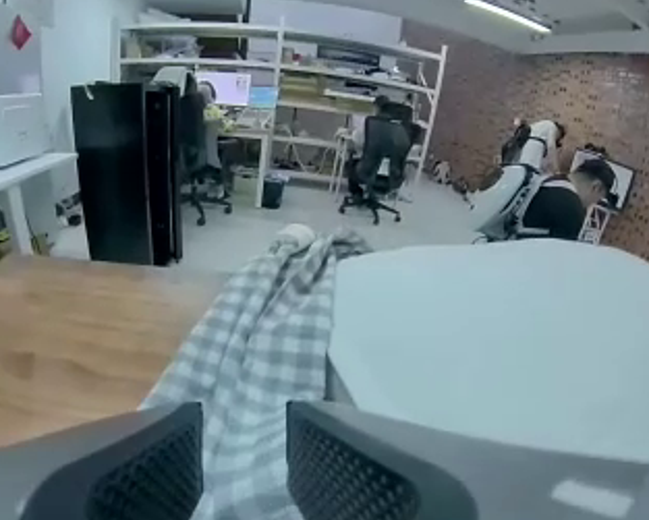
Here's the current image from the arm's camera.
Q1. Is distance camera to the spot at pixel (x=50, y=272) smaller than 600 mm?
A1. yes

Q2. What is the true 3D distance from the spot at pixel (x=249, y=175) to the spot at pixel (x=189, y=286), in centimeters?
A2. 287.5 cm

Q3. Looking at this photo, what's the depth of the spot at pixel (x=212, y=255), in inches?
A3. 74.3 in

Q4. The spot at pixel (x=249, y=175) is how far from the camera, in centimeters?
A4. 308.2 cm

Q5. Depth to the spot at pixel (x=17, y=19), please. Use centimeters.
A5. 82.1 cm

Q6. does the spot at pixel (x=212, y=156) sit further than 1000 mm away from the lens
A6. yes

